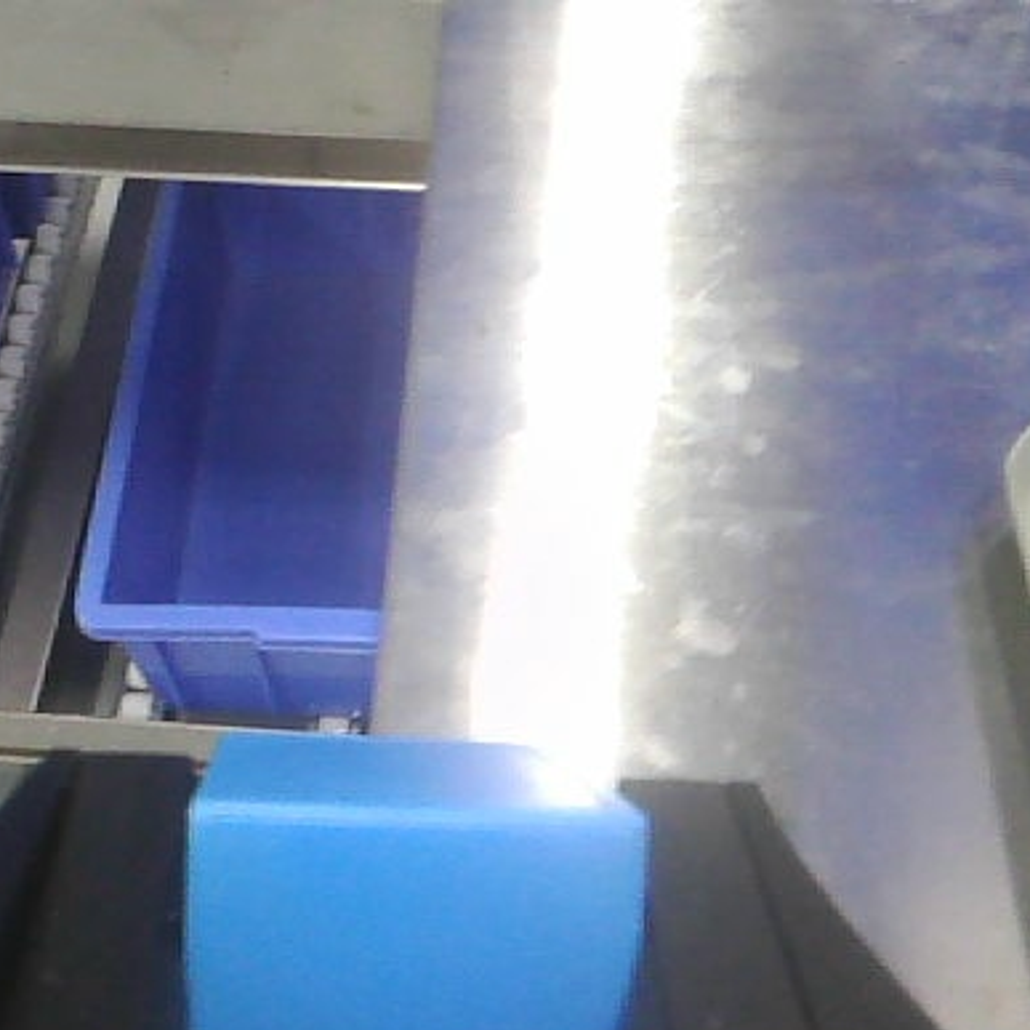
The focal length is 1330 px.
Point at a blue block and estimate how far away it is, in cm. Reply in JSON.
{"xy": [413, 911], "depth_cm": 9.4}
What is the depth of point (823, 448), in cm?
34.4
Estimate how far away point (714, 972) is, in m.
0.091
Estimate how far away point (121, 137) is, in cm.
57.5
